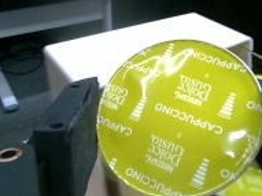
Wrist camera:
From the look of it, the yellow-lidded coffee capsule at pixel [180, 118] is 0.090 meters from the camera.
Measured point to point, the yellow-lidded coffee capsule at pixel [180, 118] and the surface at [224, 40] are 0.144 meters apart.
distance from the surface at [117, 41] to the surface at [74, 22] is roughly 1.800 meters
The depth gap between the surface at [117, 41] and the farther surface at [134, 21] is 2.064 meters.
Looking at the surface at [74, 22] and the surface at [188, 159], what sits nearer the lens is the surface at [188, 159].
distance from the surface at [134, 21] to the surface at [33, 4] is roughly 0.775 meters
